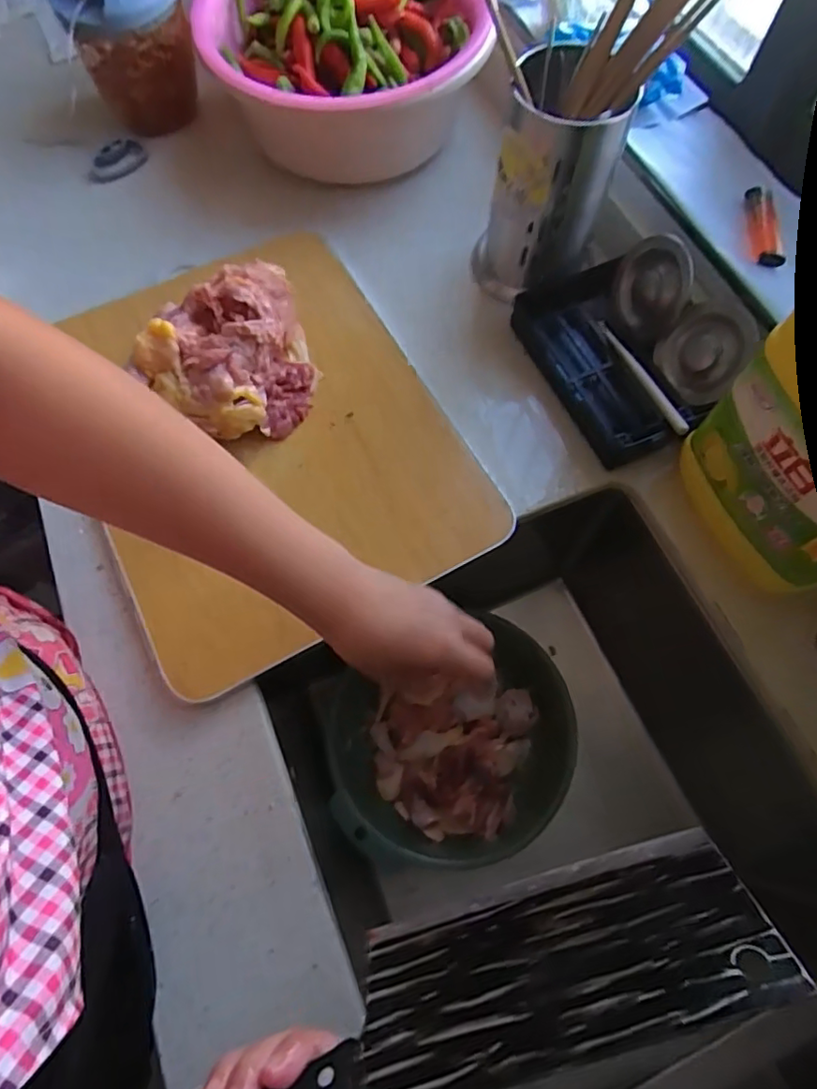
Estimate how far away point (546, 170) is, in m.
0.464
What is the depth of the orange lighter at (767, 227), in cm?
49.6
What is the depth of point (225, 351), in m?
0.448
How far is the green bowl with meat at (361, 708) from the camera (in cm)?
57.5
